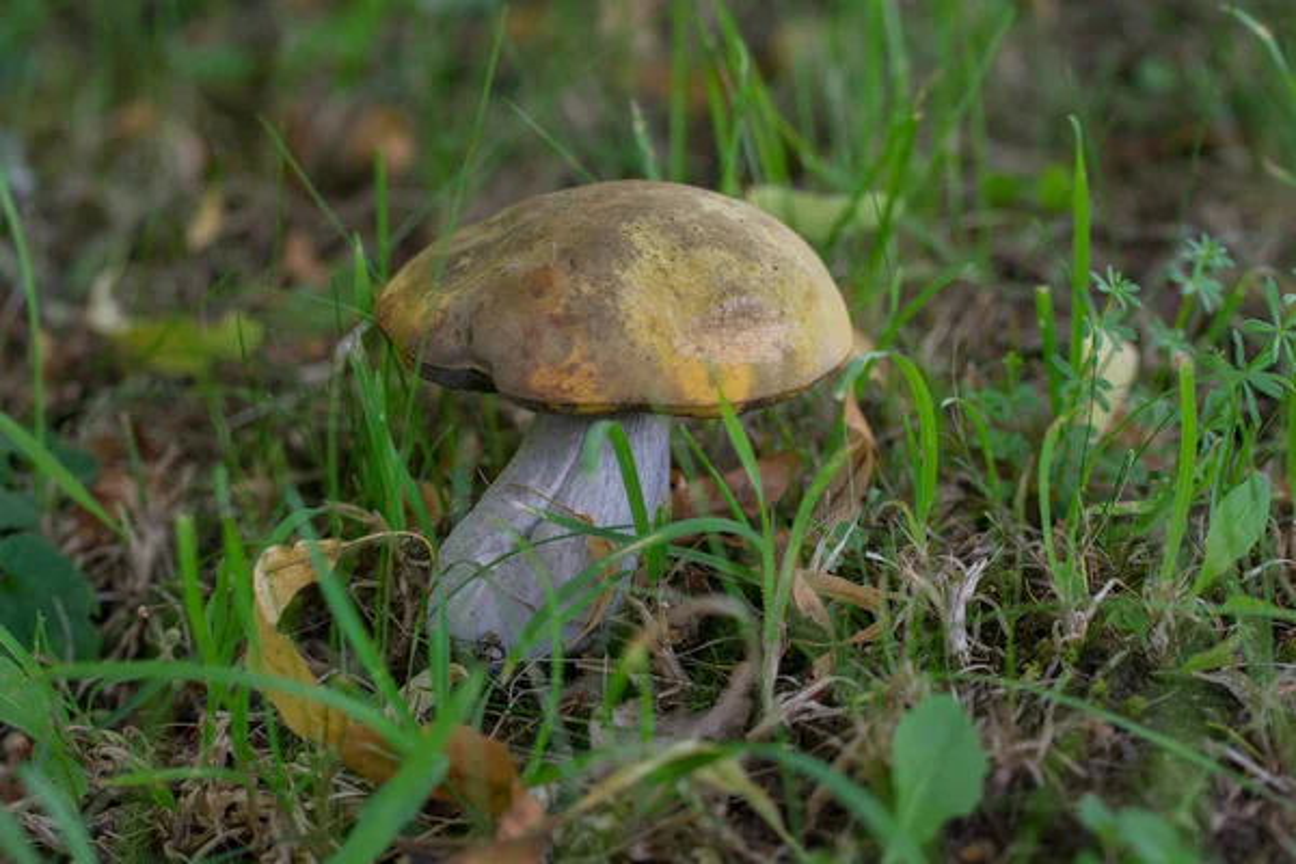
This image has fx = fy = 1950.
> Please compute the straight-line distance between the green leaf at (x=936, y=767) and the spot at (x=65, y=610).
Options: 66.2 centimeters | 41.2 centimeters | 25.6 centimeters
25.6 centimeters
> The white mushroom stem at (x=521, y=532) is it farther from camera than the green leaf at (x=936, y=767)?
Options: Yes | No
Yes
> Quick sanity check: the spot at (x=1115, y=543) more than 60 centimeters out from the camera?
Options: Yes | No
No
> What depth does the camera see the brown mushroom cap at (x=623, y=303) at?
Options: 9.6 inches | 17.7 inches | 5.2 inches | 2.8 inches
17.7 inches
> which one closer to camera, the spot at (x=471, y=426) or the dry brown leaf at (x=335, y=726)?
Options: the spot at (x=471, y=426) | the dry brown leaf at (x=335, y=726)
the dry brown leaf at (x=335, y=726)
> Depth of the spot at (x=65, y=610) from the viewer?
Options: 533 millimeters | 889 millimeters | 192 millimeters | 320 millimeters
533 millimeters
